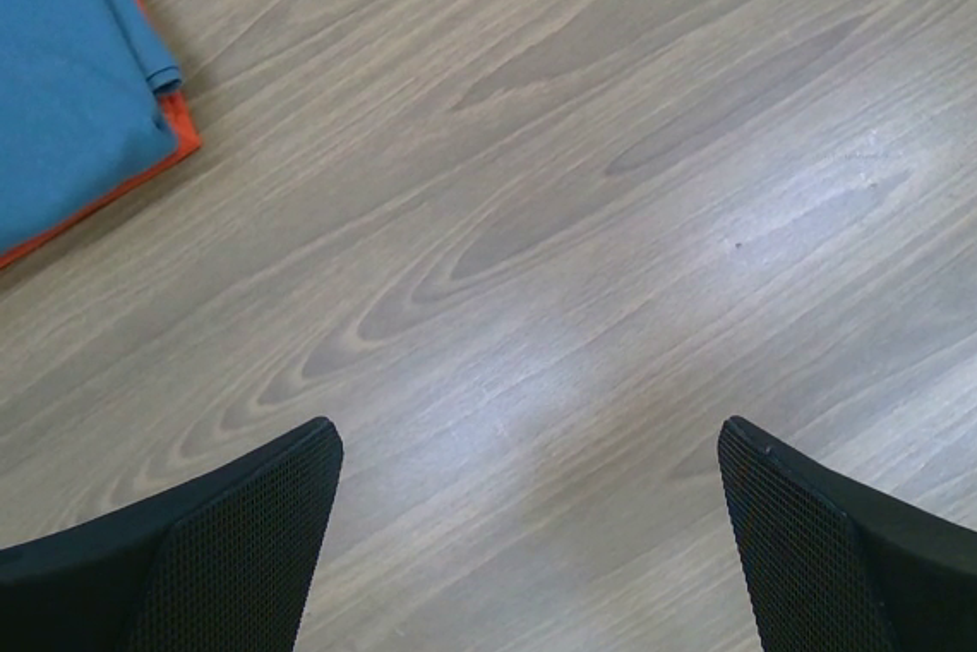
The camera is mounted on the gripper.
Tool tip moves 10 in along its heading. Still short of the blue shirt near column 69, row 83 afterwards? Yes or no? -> No
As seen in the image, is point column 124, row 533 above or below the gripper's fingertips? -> Below
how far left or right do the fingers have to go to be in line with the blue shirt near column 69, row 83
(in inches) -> Left by 8.9 in
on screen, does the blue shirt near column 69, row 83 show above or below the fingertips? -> Above
